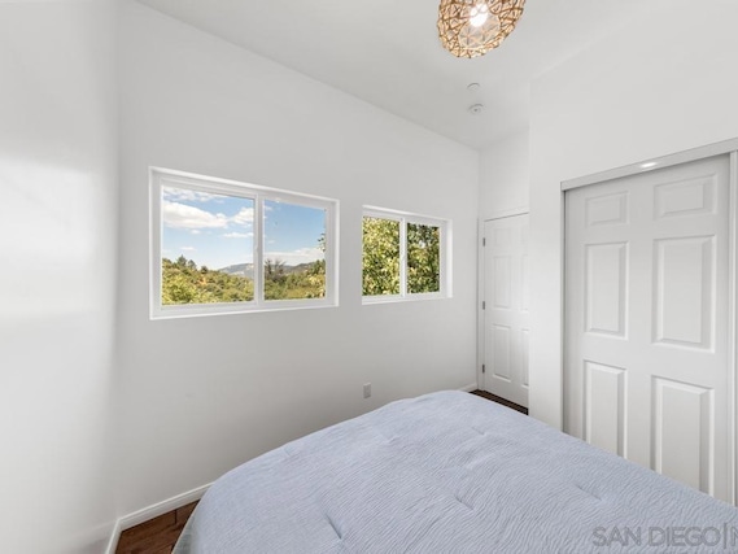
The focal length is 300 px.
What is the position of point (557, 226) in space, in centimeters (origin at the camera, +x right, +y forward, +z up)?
(130, 207, 35)

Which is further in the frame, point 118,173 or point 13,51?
point 118,173

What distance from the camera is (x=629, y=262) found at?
1.78 m

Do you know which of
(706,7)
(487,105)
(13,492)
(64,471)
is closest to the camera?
(13,492)

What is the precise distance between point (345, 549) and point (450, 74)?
104 inches

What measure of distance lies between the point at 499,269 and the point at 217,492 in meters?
3.04

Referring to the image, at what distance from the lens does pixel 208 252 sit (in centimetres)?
195

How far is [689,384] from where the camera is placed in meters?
1.57

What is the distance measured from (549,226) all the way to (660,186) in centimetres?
59

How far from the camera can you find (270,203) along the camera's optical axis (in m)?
2.15

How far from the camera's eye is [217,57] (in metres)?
1.85

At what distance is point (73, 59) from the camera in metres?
0.93

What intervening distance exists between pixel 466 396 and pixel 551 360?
2.85ft

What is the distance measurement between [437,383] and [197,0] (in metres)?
3.30

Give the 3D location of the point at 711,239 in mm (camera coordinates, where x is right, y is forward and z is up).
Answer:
(1736, 1506, 189)

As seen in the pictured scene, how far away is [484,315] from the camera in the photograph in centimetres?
337

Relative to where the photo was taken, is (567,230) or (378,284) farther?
(378,284)

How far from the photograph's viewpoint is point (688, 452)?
1574 millimetres

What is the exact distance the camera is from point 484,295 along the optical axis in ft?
11.0

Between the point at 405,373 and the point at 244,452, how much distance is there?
140 cm

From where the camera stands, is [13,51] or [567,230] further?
[567,230]

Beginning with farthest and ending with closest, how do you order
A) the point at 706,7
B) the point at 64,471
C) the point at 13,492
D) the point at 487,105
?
the point at 487,105 → the point at 706,7 → the point at 64,471 → the point at 13,492

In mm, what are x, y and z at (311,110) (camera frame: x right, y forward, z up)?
(-415, 2209, 1212)
